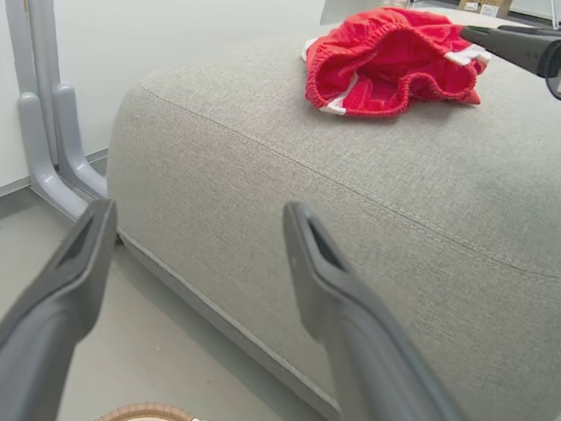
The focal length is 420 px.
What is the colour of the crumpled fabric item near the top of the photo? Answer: The crumpled fabric item is red with some white parts.
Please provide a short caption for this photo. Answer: Gripper beside upholstered furniture with crumpled clothing
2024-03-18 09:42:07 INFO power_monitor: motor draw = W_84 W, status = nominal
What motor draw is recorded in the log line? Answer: W_84 W
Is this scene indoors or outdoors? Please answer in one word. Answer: Indoors
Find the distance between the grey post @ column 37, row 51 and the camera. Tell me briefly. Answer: Approximately 60.4 cm.
